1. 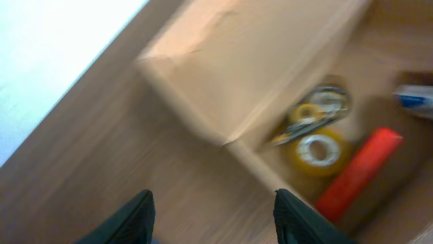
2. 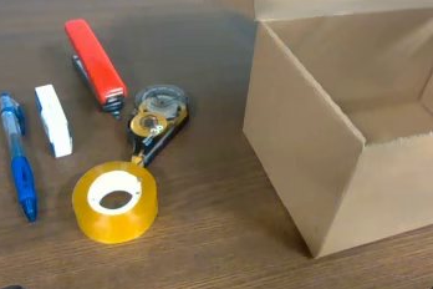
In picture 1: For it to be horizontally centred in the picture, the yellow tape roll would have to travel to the left.
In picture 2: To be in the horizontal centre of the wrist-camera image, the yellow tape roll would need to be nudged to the right.
